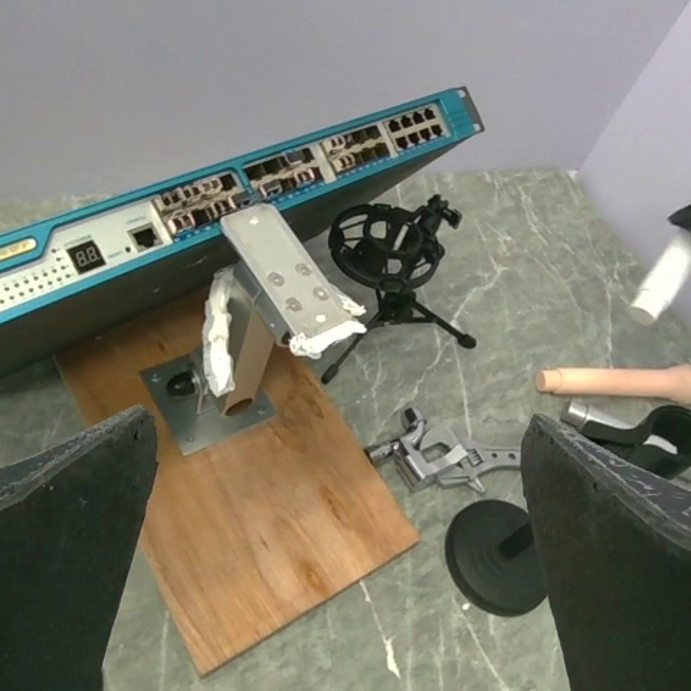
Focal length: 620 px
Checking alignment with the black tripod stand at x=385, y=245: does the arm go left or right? right
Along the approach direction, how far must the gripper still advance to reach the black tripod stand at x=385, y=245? 31.6 cm from the fingertips.
